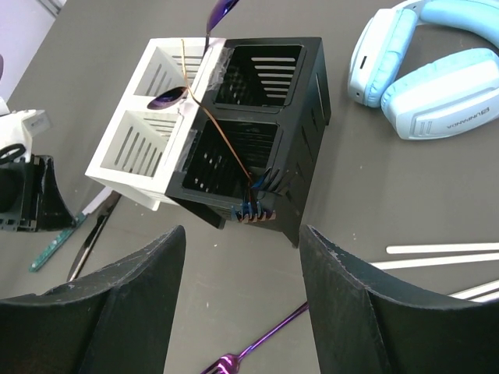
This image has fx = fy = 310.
what sideways move puts the gripper in line with the white caddy @ column 139, row 136? Answer in a sentence.
It's 128 millimetres left.
what sideways move puts the gripper in line with the black caddy @ column 308, row 117? Answer in a sentence.
It's 63 millimetres right.
what sideways move puts the gripper in line with the purple fork @ column 227, row 363? Answer in a sentence.
It's 21 millimetres left.
what sideways move puts the gripper in line with the brown stick @ column 221, row 129? Answer in a sentence.
It's 25 millimetres left.
How far in the gripper's pointing direction does the black caddy @ column 308, row 117 lie beyond the fingertips? Tell me briefly.
Around 170 millimetres to go.
what is distance of the purple fork @ column 227, row 363 to the camera
Answer in a sentence.
That's 332 millimetres.
